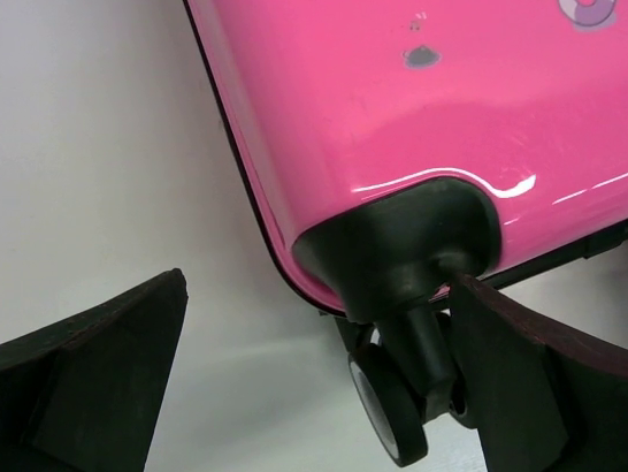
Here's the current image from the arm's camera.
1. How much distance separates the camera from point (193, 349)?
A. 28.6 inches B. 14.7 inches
B
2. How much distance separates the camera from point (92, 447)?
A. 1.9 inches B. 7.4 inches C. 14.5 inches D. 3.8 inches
D
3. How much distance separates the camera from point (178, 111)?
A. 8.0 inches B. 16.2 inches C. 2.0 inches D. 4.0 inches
B
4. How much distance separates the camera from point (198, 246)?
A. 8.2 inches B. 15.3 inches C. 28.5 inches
B
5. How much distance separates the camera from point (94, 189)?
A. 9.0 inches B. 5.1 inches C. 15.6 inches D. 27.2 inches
C
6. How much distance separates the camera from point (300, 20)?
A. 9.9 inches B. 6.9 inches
B
